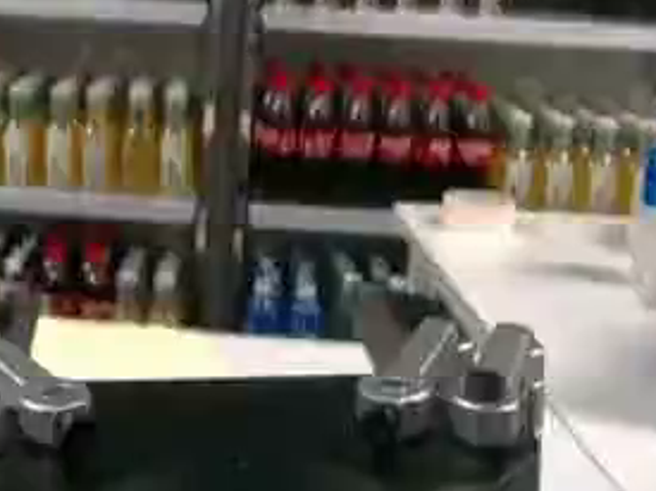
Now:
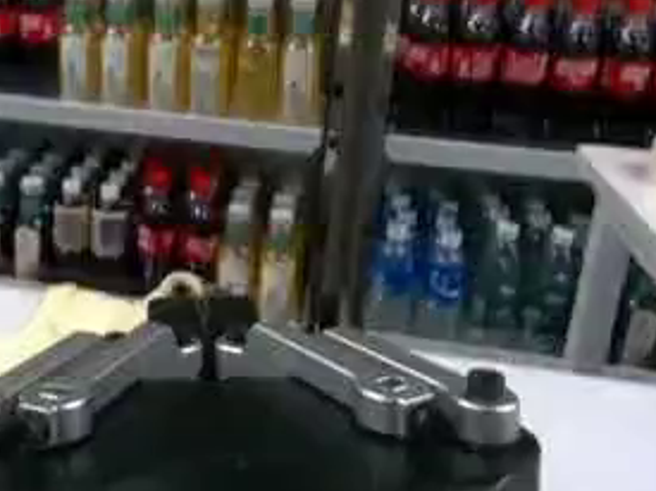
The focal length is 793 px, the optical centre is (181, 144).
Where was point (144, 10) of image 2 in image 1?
[41, 105]
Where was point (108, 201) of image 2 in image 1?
[12, 273]
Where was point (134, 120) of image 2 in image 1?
[34, 200]
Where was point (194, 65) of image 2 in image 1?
[86, 150]
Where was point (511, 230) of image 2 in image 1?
[355, 280]
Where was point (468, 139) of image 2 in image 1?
[315, 205]
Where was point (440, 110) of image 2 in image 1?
[291, 182]
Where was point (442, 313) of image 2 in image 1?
hidden
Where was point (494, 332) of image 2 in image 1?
hidden
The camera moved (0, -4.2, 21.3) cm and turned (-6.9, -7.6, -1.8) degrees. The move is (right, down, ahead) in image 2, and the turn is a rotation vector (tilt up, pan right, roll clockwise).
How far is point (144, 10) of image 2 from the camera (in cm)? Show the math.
Match in image 1: (41, 105)
Lens distortion: small
With the camera's turn undone = (41, 105) rotated by (6.9, 7.6, 1.8) degrees = (149, 7)
Disparity in x = 149 − 144 = 5 px, too small to triangulate
Estimated depth ≈ 130.1 cm
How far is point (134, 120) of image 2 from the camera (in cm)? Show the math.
Match in image 1: (34, 200)
Lens distortion: small
With the camera's turn undone = (34, 200) rotated by (6.9, 7.6, 1.8) degrees = (141, 101)
Disparity in y = 101 − 120 = -19 px
Pixels from centre = 101 − 144 = -43 px
Depth = (focal length × move down − pixels from centre × move ahead) ÷ disparity = (793 × (-4.2) − (-43) × 21.3) ÷ (-19) = (-3330.6 − (-915.9)) ÷ (-19) = -2414.7 ÷ (-19) = 127.1 cm
